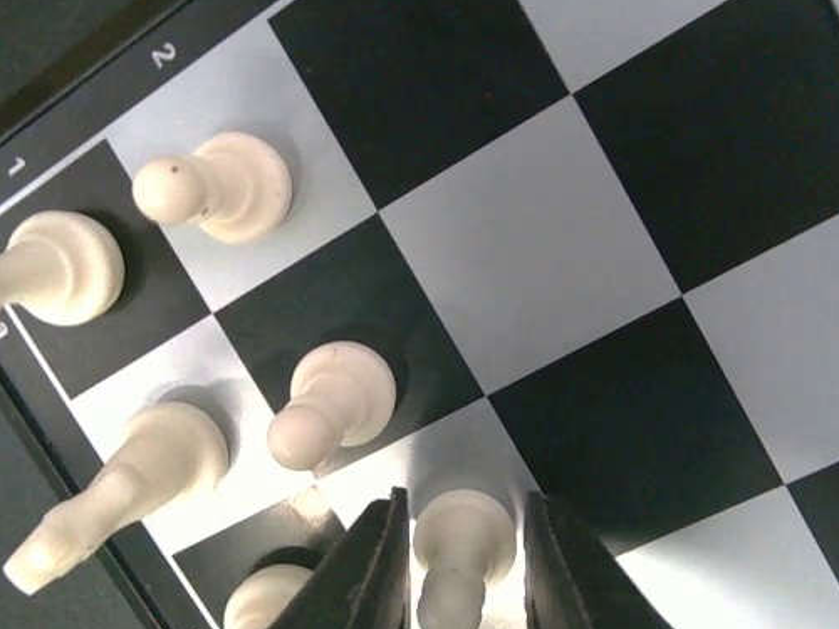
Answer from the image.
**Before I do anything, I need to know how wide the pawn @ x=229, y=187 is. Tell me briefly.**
Best guess: 1.4 cm.

